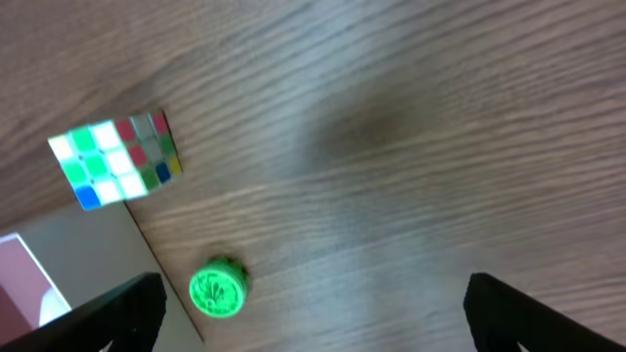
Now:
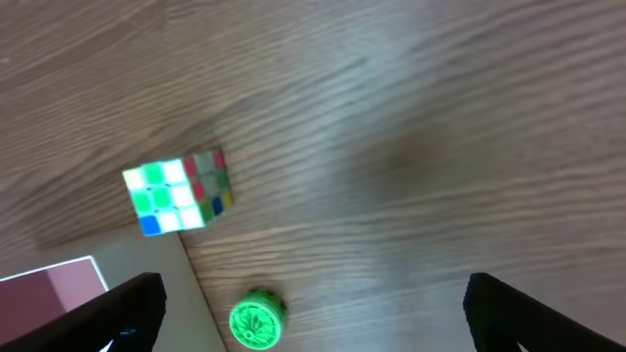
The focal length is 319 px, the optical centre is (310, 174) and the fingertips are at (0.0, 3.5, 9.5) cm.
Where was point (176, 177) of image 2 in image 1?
[110, 141]
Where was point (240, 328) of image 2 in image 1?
[201, 297]
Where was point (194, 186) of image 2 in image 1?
[131, 150]
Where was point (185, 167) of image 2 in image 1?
[118, 130]
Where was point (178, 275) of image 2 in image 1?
[130, 250]
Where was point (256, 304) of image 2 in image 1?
[216, 272]
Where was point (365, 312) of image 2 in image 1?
[326, 270]
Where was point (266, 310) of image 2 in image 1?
[226, 277]
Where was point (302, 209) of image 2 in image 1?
[256, 171]
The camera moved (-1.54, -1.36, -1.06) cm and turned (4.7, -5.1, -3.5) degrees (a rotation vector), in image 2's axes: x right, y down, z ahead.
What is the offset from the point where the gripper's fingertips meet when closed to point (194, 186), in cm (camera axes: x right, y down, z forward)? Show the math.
In image 1: (131, 150)
Lens distortion: small
With the camera's turn undone = (131, 150) rotated by (-4.7, 5.1, 3.5) degrees = (168, 167)
Shift in x = 168 - 194 = -26 px
Pixels from centre = 168 - 310 = -142 px
Depth = (focal length × move right - pixels from centre × move ahead) / shift = (319 × (-1.54) - (-142) × (-1.06)) / (-26) = (-491.26 - 150.52) / (-26) = -641.78 / (-26) = 24.7 cm
Right of the camera = (x - centre x) × depth / focal length = (194 - 310) × 24.7 / 319 = -9.0 cm
Down from the camera = (y - centre y) × depth / focal length = (186 - 174) × 24.7 / 319 = 0.9 cm
Offset = (right, down, depth) - fingertips = (-9.0, 0.9, 24.7) - (0.0, 3.5, 9.5) = (-9.0, -2.6, 15.2) cm
Between the fingers? no
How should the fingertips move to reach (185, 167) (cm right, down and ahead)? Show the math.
In image 1: (118, 130)
Lens distortion: small
With the camera's turn undone = (118, 130) rotated by (-4.7, 5.1, 3.5) degrees = (158, 148)
Shift in x = 158 - 185 = -27 px
Pixels from centre = 158 - 310 = -152 px
Depth = (focal length × move right - pixels from centre × move ahead) / shift = (319 × (-1.54) - (-152) × (-1.06)) / (-27) = (-491.26 - 161.12) / (-27) = -652.38 / (-27) = 24.2 cm
Right of the camera = (x - centre x) × depth / focal length = (185 - 310) × 24.2 / 319 = -9.5 cm
Down from the camera = (y - centre y) × depth / focal length = (167 - 174) × 24.2 / 319 = -0.5 cm
Offset = (right, down, depth) - fingertips = (-9.5, -0.5, 24.2) - (0.0, 3.5, 9.5) = (-9.5, -4.0, 14.7) cm
Between the fingers? no
